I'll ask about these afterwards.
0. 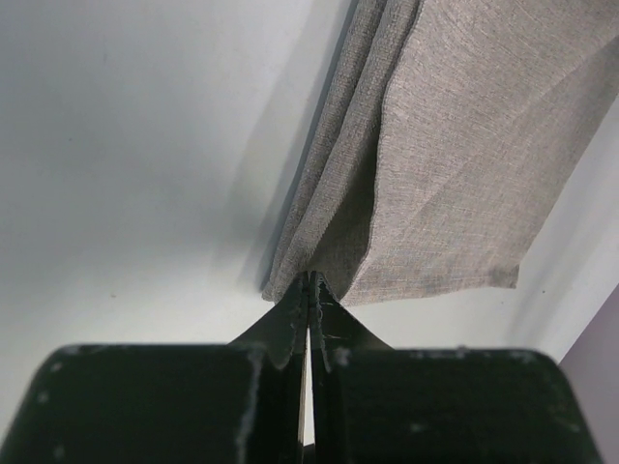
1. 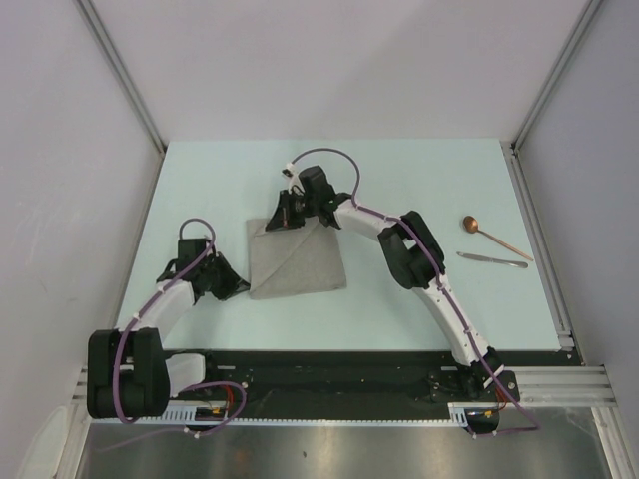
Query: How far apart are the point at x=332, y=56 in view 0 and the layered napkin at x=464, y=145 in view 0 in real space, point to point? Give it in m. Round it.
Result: 0.09 metres
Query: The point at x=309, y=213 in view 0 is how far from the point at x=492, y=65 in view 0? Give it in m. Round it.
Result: 0.11 metres
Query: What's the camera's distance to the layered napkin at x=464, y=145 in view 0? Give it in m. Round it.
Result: 0.19 metres
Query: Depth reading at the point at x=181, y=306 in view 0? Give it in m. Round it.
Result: 0.15 metres
